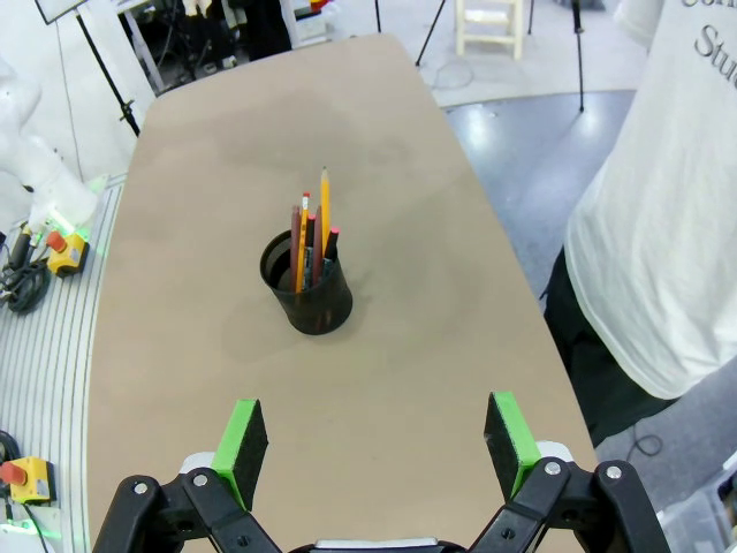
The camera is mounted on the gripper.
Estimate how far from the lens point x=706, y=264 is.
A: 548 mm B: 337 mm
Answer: B
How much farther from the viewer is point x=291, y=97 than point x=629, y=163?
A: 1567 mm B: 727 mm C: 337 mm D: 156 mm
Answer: C
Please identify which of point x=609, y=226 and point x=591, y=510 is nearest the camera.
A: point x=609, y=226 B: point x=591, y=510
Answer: B
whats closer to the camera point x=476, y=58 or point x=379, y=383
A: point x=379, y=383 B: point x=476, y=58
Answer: A
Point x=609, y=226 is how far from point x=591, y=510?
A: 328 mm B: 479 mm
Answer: B
